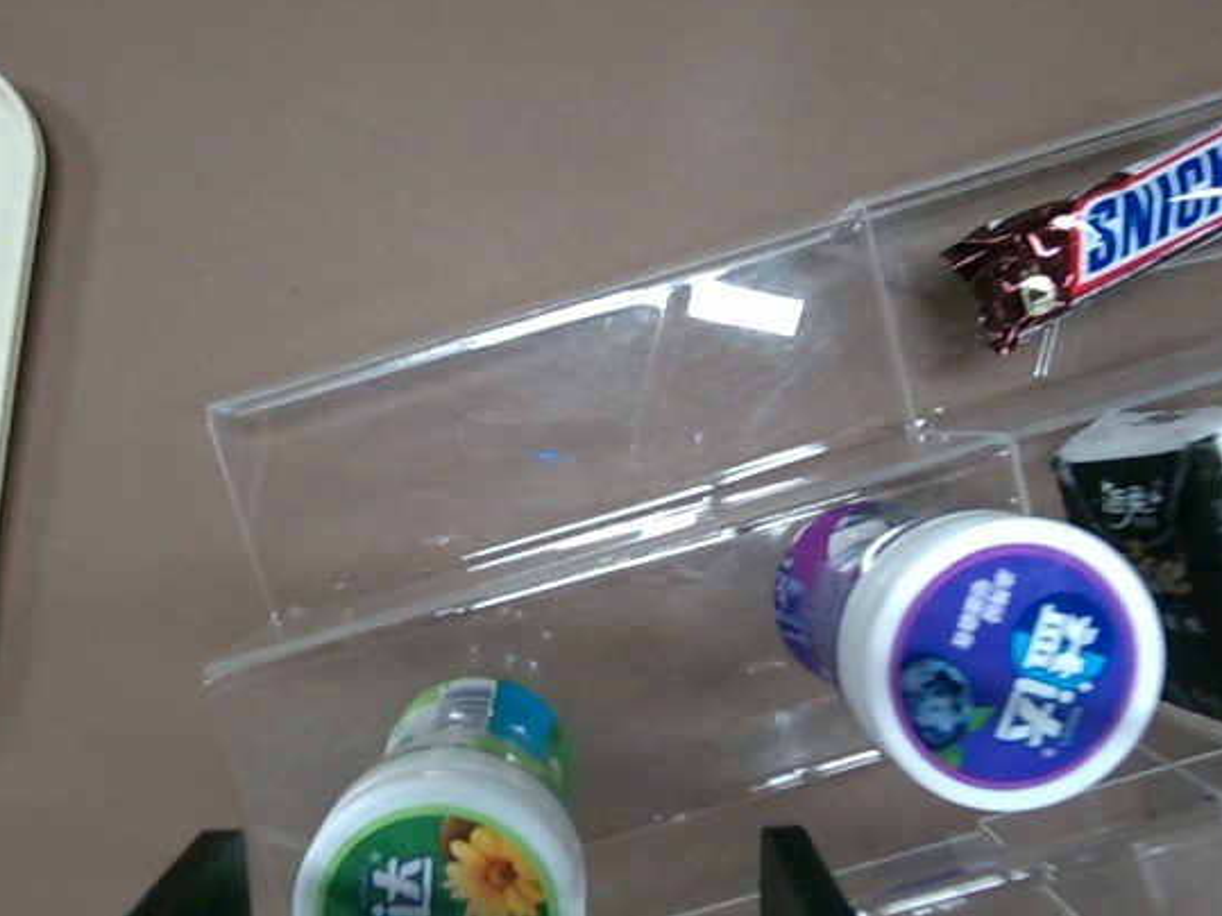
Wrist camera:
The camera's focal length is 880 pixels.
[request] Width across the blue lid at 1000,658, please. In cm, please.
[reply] about 5.7cm
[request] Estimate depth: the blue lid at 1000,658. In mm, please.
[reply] about 156mm
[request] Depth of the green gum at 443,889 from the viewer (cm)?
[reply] about 16.2cm
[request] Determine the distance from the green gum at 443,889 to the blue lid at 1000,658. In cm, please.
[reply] about 11.0cm
